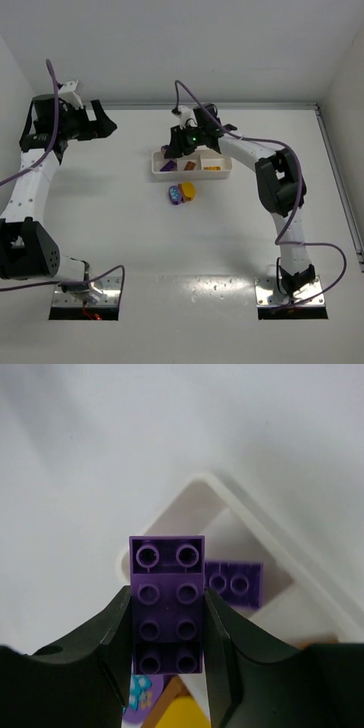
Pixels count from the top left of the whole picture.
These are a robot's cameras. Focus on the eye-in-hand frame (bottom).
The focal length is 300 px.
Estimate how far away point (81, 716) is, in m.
0.061
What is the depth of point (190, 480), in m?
0.188
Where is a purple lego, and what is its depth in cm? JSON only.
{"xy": [167, 568], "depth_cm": 13.1}
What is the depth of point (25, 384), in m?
0.383
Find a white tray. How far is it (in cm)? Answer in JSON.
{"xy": [259, 527], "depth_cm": 16.8}
